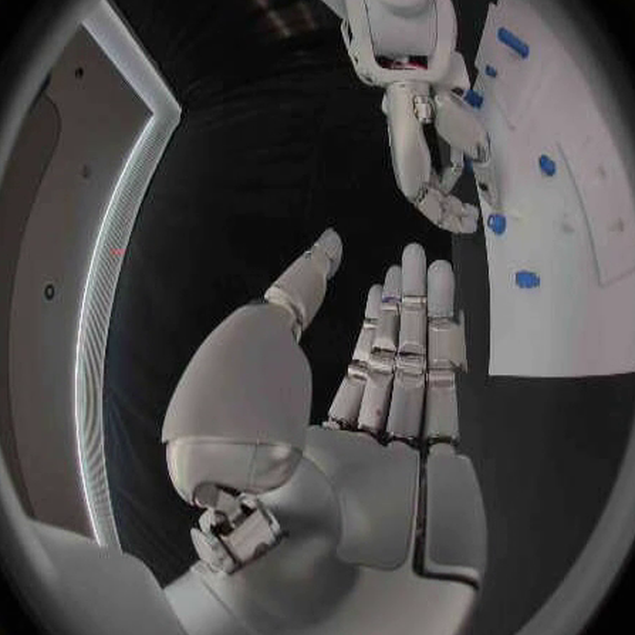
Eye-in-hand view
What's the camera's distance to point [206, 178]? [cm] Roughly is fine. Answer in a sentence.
Along the camera's viewing axis, point [206, 178] is 88 cm out.
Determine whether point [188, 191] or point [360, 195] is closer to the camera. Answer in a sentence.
Comparing how far point [188, 191] and point [360, 195] are from the camera, the nearer is point [360, 195].
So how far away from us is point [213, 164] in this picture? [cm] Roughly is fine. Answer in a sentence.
Point [213, 164] sits 90 cm from the camera.
